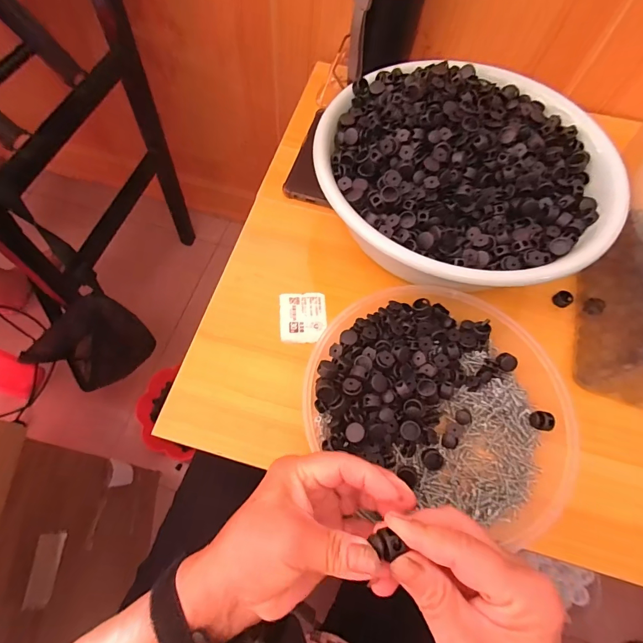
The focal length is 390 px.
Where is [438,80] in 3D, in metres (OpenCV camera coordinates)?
(0.116, -0.240, 0.389)

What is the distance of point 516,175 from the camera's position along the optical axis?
1.307 feet

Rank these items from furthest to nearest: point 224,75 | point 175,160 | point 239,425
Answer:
1. point 175,160
2. point 224,75
3. point 239,425

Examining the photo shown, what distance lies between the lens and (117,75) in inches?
24.48

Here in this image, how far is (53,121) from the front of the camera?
0.524 meters

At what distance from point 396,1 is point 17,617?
2.597 ft

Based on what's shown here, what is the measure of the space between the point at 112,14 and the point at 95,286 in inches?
16.44

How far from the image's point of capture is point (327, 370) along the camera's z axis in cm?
34.0

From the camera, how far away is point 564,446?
335 millimetres

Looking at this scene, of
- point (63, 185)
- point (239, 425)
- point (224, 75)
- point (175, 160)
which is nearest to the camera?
point (239, 425)

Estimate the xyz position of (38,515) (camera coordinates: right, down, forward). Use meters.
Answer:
(-0.305, 0.209, 0.400)

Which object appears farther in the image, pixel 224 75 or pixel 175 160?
pixel 175 160

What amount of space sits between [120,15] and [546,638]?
845mm

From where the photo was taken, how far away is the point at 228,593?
8.39 inches

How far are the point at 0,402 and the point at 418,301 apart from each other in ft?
2.831

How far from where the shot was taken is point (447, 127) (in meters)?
0.392

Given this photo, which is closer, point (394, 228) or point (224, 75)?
point (394, 228)

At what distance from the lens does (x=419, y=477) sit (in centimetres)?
33.5

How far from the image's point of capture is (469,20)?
0.543 metres

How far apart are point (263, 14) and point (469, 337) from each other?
1.973 ft

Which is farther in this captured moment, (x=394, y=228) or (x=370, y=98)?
(x=370, y=98)

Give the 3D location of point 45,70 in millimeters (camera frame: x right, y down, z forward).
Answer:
(-395, -357, 525)

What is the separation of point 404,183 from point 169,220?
0.798 meters
